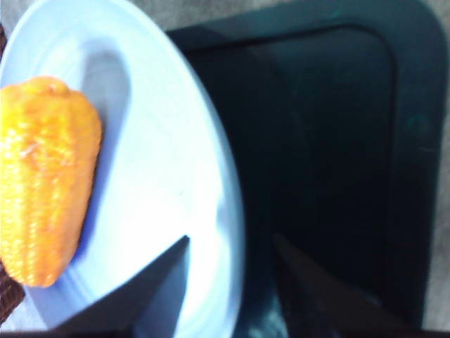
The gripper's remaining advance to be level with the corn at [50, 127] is 2.7 centimetres.
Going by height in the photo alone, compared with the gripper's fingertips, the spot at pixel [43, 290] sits lower.
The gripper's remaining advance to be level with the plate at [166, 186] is 3.0 centimetres.
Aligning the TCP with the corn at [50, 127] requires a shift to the left.
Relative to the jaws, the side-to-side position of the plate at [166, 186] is 3.1 centimetres to the left.
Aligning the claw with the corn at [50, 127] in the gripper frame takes 7.6 centimetres to the left and 4.0 centimetres up.
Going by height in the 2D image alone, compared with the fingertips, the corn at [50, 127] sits higher.
